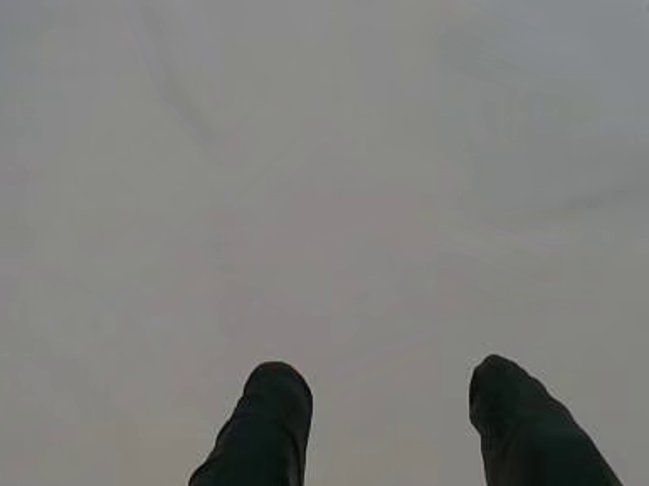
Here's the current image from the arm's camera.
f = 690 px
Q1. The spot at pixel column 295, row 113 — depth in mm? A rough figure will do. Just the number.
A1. 312

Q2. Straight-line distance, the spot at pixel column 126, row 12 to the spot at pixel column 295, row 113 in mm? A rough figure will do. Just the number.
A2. 158

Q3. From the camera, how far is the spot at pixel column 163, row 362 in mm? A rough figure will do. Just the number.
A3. 258

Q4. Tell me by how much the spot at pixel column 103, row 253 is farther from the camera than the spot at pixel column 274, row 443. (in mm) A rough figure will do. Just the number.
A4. 224

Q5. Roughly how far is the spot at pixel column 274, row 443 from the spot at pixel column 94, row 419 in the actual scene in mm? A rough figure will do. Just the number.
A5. 198

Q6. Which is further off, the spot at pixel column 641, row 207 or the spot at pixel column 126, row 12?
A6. spot at pixel column 126, row 12

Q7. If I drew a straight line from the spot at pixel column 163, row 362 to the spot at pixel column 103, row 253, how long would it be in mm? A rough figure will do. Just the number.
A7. 69

